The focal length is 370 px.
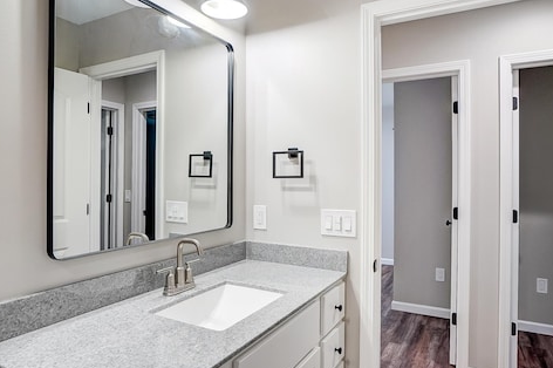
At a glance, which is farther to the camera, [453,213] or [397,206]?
[397,206]

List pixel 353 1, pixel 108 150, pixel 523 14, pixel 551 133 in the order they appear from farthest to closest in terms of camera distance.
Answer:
pixel 551 133, pixel 523 14, pixel 353 1, pixel 108 150

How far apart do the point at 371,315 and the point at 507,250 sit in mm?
1192

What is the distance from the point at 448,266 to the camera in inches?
138

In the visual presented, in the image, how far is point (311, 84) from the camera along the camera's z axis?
1863 mm

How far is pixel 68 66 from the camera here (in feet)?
3.88

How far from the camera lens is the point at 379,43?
1.78 metres

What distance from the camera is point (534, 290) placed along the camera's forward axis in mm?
3189

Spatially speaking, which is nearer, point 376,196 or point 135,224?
point 135,224

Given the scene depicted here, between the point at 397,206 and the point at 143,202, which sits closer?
the point at 143,202

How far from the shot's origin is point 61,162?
1169mm

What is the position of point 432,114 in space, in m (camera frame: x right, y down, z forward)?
(1.46, -0.65, 3.46)

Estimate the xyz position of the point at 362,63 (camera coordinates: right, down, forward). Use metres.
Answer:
(0.40, -0.56, 1.73)

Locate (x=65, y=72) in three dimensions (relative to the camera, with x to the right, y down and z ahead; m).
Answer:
(-0.68, -0.36, 1.17)

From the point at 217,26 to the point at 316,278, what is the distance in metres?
1.33

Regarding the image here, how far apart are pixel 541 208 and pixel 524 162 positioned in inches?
16.0

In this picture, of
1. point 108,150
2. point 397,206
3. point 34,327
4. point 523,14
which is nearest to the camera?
point 34,327

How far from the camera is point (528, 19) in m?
2.30

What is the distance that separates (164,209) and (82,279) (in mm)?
444

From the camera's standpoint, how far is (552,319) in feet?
10.3

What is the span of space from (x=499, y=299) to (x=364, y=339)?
116cm

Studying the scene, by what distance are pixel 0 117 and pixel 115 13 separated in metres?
0.58

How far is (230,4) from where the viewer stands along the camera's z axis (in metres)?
1.66
